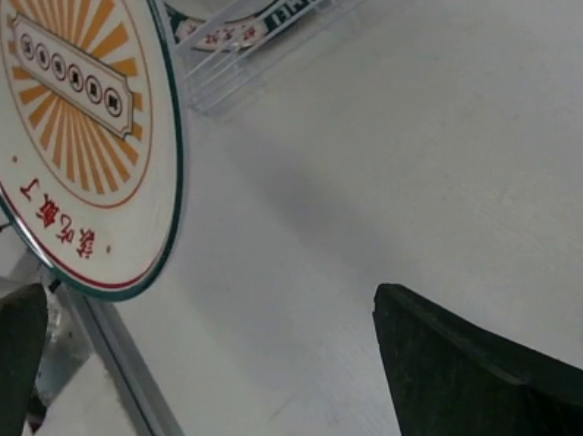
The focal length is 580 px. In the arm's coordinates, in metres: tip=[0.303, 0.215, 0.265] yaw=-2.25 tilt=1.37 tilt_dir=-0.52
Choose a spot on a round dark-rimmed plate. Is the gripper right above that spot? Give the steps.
Round dark-rimmed plate: at (56, 41)
Where the gripper would land: (498, 407)
Offset right in the image ≈ -0.085 m
Offset up in the image ≈ 0.136 m
Image right, in the arm's axes = (cos(yaw), sin(yaw)) = (cos(-2.25), sin(-2.25)) = (-0.628, -0.778)
Image up, in the arm's axes = (-sin(yaw), cos(yaw)) = (0.778, -0.628)
Move = offset right · image right + offset up · image up = -0.085 · (-0.628, -0.778) + 0.136 · (0.778, -0.628) = (0.159, -0.019) m
New position = tip + move = (0.303, 0.215) + (0.159, -0.019) = (0.462, 0.196) m
Distance to move = √(0.159² + (-0.019)²) = 0.160 m
Lined up (within 0.02 m)? 0.160 ≥ 0.02, so no
